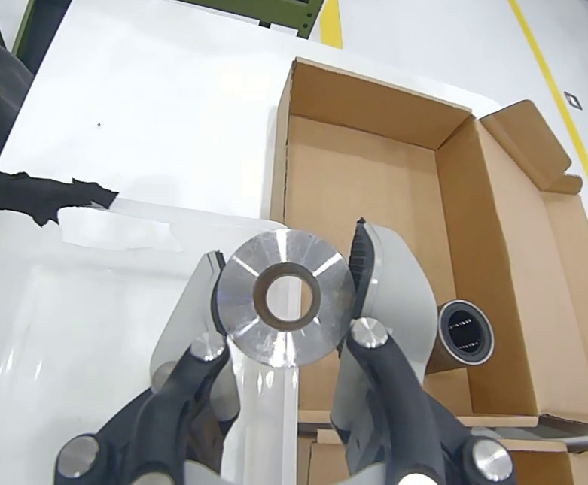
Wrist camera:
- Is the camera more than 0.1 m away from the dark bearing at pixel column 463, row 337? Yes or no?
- Yes.
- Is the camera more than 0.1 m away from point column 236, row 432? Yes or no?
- Yes.
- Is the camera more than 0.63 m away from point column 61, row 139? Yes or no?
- No.
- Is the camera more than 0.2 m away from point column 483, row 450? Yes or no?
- No.
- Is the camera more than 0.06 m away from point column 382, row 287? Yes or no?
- Yes.
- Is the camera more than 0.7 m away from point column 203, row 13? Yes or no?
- No.
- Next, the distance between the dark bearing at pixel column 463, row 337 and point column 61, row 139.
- ~0.388 m.
